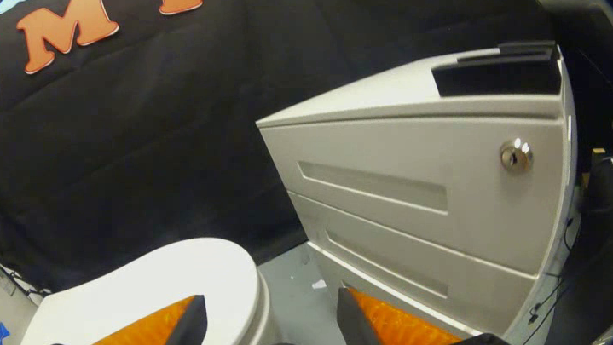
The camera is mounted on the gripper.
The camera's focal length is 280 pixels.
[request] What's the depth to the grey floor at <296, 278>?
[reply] The range from the camera to the grey floor at <296, 278> is 40.3 in.
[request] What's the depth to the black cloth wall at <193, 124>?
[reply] The range from the camera to the black cloth wall at <193, 124> is 39.5 in.
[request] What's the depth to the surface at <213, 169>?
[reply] The range from the camera to the surface at <213, 169> is 42.7 in.
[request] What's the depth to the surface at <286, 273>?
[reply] The range from the camera to the surface at <286, 273> is 42.0 in.
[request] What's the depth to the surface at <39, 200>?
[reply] The range from the camera to the surface at <39, 200> is 28.7 in.
